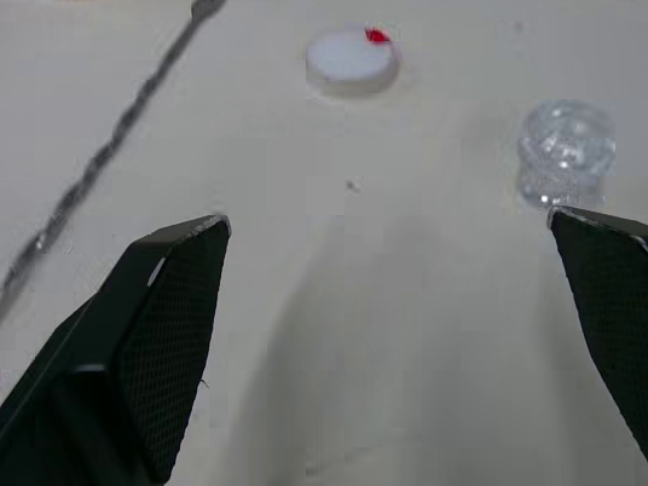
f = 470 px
the small white cap @ (351, 62) grip opening: 4.2cm
camera depth of the small white cap @ (351, 62): 21.2cm
